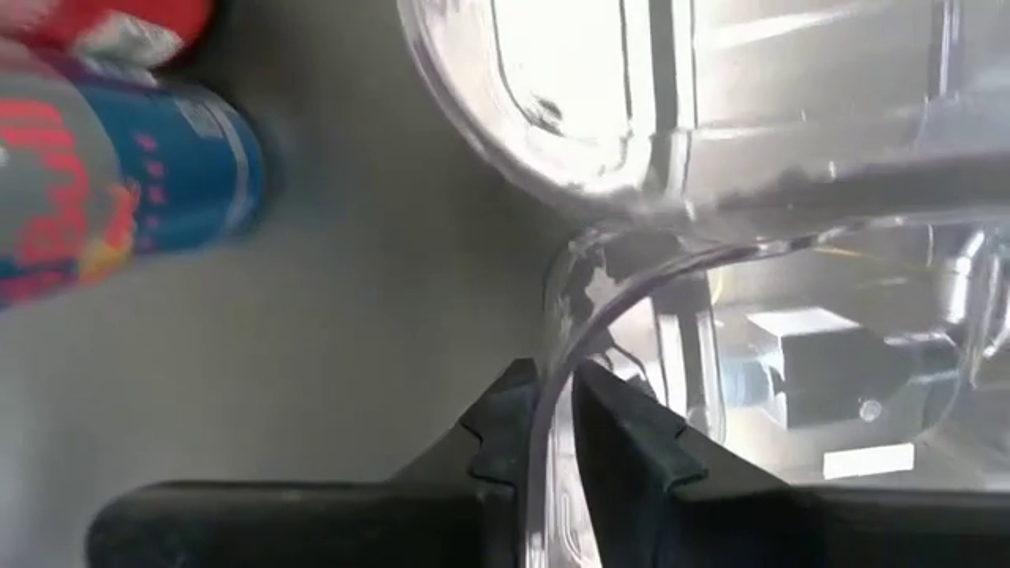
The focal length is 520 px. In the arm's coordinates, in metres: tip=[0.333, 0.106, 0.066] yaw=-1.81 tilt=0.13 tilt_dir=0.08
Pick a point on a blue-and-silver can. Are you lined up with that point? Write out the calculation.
Blue-and-silver can: at (109, 174)
Spot straight below the gripper: (546, 293)
Error right in the picture ≈ -0.091 m
Error up in the picture ≈ 0.042 m
Picture right, in the arm's axes = (cos(yaw), sin(yaw)) = (cos(-1.81), sin(-1.81)) = (-0.237, -0.972)
Picture up, in the arm's axes = (-sin(yaw), cos(yaw)) = (0.972, -0.237)
Move = error right * picture right + error up * picture up = -0.091 * (-0.237, -0.972) + 0.042 * (0.972, -0.237) = (0.062, 0.078) m
Goal = tip + move = (0.333, 0.106) + (0.062, 0.078) = (0.395, 0.184) m
Length of the move = sqrt(0.062^2 + 0.078^2) = 0.100 m
Lined up (within 0.02 m)? 0.100 >= 0.02, so no
